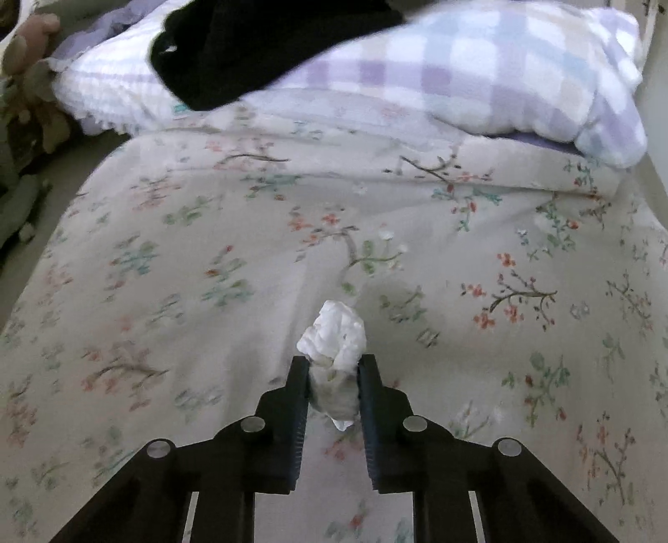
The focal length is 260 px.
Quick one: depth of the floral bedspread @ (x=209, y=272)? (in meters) It's about 0.142 meters away.
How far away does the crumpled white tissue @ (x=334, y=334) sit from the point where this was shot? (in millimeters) Around 107 millimeters.
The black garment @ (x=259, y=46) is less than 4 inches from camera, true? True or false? False
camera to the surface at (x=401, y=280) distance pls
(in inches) I'd say 5.1 inches.
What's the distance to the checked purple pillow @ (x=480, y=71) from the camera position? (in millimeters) About 98 millimeters from the camera.
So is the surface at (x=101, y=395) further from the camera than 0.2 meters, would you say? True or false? False
